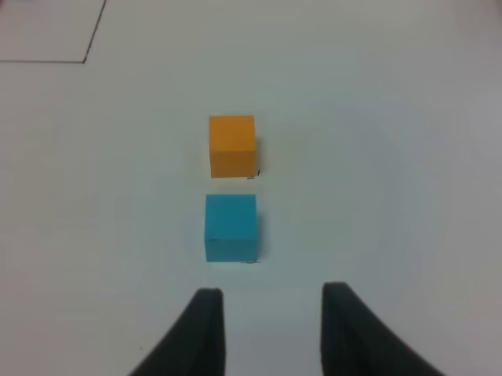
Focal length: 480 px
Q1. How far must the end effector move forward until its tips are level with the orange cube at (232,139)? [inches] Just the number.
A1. 11.8

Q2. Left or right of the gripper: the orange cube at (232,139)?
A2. left

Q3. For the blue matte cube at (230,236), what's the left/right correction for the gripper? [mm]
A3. 12 left

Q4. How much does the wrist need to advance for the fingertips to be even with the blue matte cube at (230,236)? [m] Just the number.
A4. 0.220

